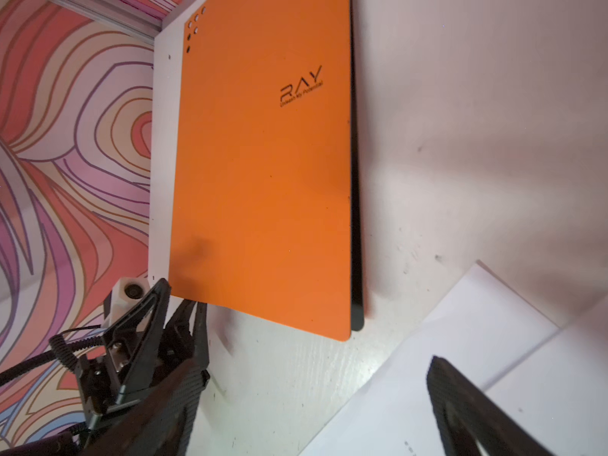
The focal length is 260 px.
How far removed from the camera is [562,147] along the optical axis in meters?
0.097

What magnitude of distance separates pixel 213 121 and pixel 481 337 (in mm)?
281

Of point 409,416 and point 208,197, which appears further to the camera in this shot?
point 208,197

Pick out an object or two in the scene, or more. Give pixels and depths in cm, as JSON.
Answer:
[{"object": "files", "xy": [473, 355], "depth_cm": 12.0}, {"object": "orange folder", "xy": [260, 178], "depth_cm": 21.2}]

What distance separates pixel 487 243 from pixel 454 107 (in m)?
0.064

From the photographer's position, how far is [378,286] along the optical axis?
15.5 centimetres

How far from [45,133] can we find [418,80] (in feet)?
1.997

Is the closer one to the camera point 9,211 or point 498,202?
point 498,202

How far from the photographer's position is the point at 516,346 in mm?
108

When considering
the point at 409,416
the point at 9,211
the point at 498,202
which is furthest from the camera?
the point at 9,211

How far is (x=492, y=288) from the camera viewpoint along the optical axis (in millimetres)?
114

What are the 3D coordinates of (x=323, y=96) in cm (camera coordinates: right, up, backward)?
(1.3, 8.3, -17.1)

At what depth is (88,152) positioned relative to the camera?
19.64 inches

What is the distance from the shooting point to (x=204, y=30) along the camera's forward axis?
0.299 metres

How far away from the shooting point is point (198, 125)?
0.965 feet

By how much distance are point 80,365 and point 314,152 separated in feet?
0.888

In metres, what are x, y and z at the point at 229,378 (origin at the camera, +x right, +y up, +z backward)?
(-0.085, -0.161, -0.294)

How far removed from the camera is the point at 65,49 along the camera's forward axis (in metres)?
0.450
